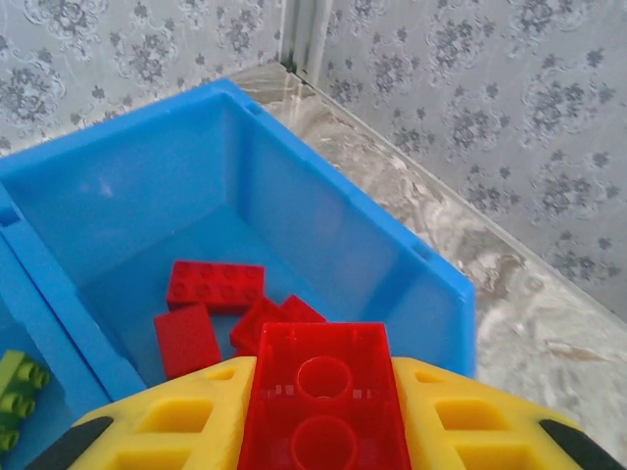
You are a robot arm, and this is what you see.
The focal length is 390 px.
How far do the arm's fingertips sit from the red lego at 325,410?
I'd put it at 1.7 centimetres.
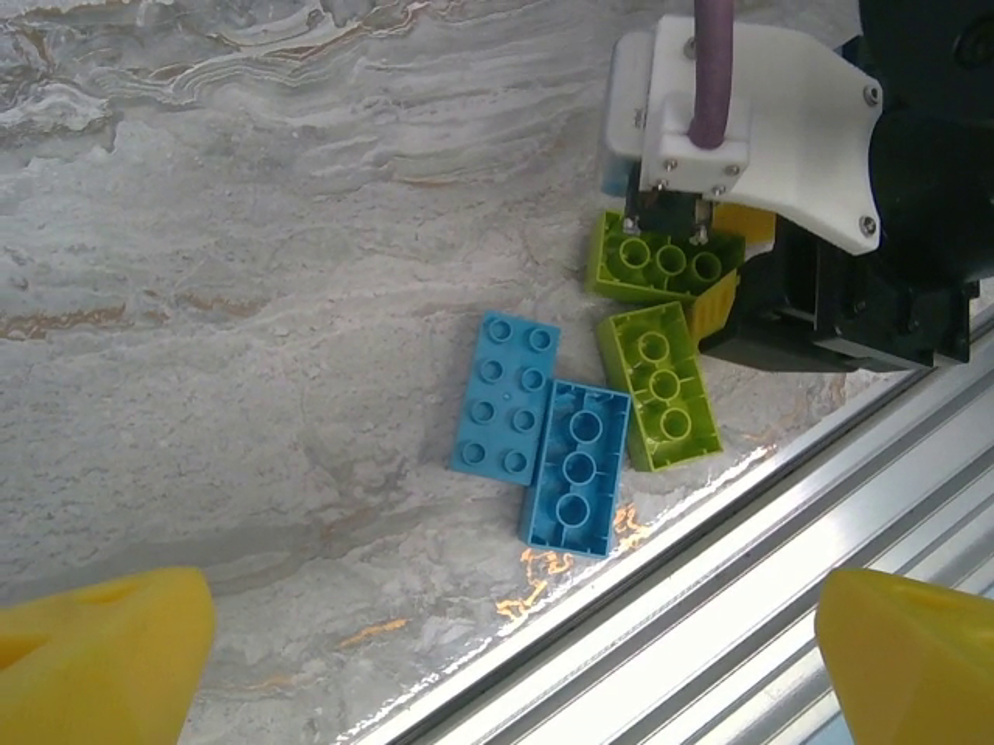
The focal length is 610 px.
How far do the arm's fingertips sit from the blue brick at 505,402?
I'd put it at 14.4 centimetres.
